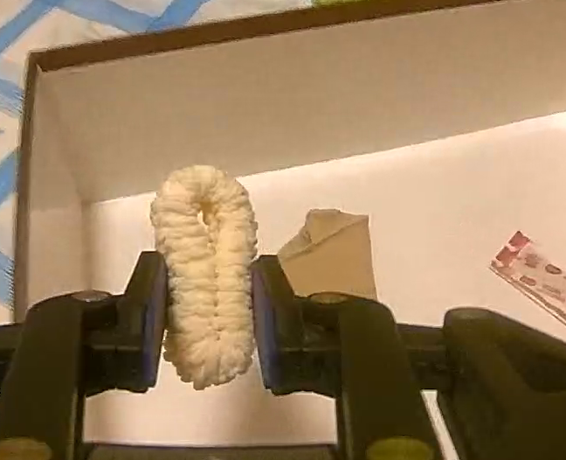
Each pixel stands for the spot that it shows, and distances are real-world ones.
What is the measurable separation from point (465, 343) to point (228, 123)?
0.270 m

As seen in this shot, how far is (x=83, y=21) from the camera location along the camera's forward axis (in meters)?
0.478

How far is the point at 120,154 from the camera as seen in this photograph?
347 millimetres

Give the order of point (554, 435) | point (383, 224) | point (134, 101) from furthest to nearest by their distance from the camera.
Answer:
point (383, 224), point (134, 101), point (554, 435)

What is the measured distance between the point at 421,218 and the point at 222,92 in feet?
0.442

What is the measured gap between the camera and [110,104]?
0.316 m

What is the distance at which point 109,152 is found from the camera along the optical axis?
344mm

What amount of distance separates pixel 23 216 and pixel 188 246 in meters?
0.116

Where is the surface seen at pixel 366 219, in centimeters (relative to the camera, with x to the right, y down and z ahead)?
(4.2, -0.5, 32.8)

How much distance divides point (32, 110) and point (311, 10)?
0.140 metres

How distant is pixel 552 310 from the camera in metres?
0.334

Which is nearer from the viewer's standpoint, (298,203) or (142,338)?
(142,338)

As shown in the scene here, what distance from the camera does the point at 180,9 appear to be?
48.3 cm

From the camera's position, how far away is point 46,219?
26.8cm

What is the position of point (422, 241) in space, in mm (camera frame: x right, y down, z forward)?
(78, 8, 360)

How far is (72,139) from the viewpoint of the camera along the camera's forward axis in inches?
12.86

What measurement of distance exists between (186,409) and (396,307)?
0.389 feet

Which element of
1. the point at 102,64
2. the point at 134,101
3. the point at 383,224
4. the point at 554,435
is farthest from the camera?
the point at 383,224

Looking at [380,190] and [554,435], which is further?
[380,190]

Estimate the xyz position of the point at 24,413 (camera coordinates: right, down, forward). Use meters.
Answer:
(-0.030, 0.023, 0.071)

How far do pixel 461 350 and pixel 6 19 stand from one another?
0.500 metres

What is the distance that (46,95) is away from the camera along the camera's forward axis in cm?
29.5

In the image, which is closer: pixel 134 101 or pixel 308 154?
pixel 134 101
